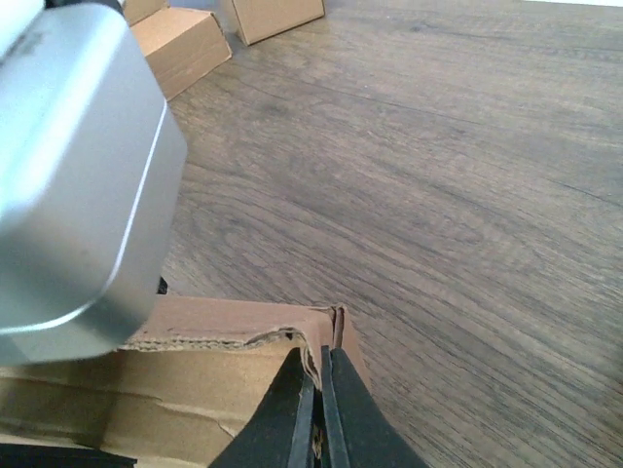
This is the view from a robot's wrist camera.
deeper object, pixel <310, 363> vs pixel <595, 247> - pixel <595, 247>
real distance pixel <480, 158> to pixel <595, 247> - 10 cm
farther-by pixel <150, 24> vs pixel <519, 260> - 23 cm
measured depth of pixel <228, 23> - 51 cm
